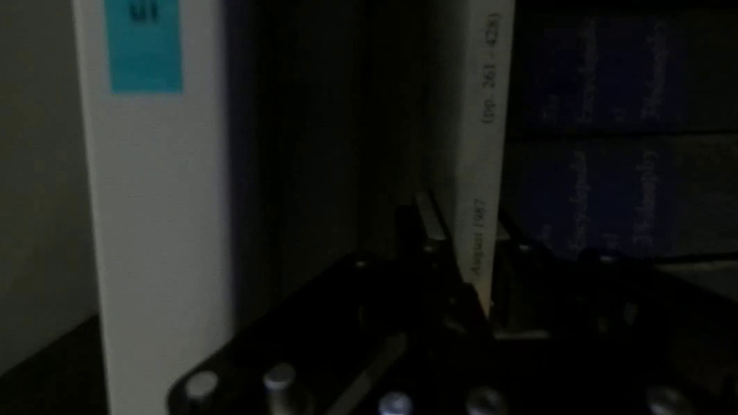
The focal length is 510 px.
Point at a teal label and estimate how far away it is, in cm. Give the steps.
Pixel: (145, 54)
Edge pixels: (104, 6), (178, 3)
Size in the image = √((178 − 104)² + (6 − 3)²) = 74 px
Physical size ≈ 1.2 cm
Distance from the camera = focal length × physical size / size in the image = 510 × 1.2 / 74 = 8.3 cm
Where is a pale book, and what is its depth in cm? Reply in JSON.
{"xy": [488, 90], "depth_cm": 11.9}
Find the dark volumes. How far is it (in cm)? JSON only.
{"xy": [605, 70], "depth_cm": 18.9}
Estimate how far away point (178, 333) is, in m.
0.094
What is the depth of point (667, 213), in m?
0.198
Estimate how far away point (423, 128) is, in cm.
15.6
